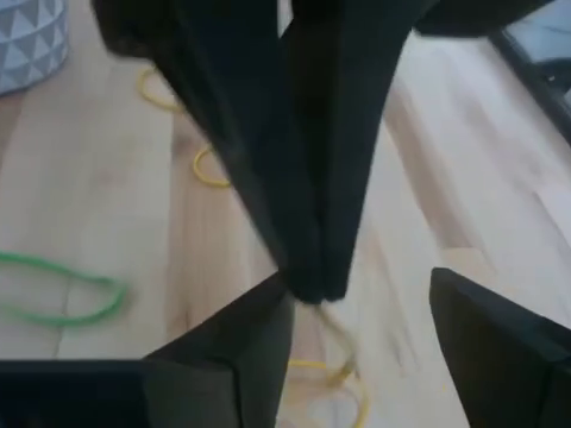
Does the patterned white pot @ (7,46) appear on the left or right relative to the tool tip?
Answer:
Left
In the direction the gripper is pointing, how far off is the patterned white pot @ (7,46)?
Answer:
Around 14.5 centimetres
